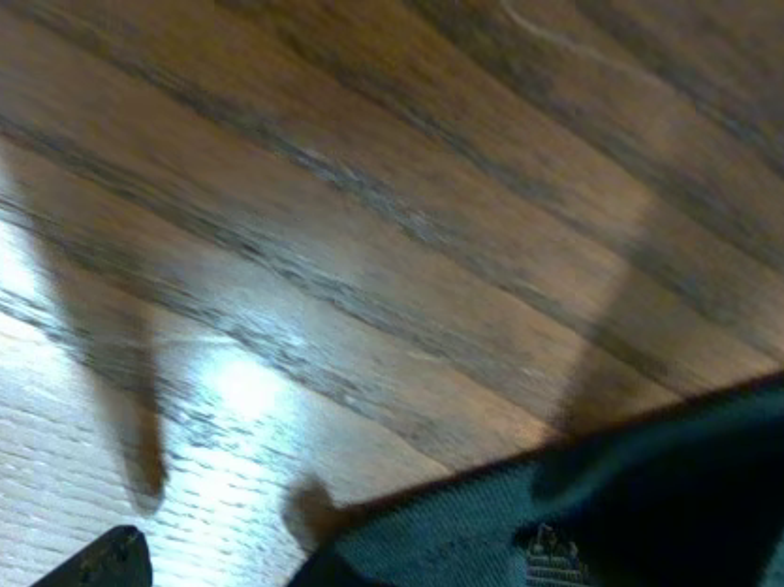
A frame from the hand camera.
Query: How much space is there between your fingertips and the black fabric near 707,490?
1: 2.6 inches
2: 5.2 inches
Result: 1
